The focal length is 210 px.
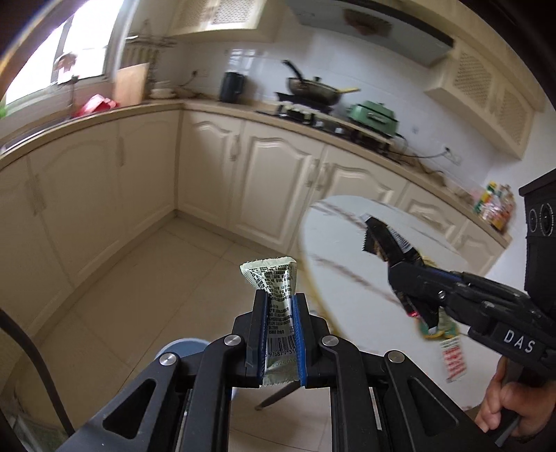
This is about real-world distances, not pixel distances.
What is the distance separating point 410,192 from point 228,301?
39.96 inches

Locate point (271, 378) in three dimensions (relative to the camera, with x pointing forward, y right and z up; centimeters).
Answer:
(9.5, -0.3, -6.9)

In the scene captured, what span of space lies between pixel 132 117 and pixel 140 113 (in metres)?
0.051

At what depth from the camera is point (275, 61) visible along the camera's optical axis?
1139 mm

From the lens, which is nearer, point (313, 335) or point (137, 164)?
point (313, 335)

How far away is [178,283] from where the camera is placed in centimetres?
99.6

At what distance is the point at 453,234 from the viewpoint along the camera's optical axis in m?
0.855

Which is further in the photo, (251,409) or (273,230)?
(273,230)

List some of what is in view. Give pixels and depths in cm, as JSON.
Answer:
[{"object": "pale green wrapper", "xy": [275, 281], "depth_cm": 14.0}, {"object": "round marble table", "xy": [348, 243], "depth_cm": 36.7}, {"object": "black wrapper", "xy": [382, 240], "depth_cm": 16.0}]

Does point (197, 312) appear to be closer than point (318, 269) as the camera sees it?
No

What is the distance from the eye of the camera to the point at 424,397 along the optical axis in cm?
4.3

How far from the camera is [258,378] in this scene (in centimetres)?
6.4

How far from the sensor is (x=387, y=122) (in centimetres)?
79.9

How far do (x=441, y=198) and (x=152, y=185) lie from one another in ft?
4.954

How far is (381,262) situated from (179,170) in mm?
1277

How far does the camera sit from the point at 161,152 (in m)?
0.980

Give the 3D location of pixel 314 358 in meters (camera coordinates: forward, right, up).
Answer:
(0.070, 0.014, -0.042)

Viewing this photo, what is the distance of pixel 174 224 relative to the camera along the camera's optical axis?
1.329m
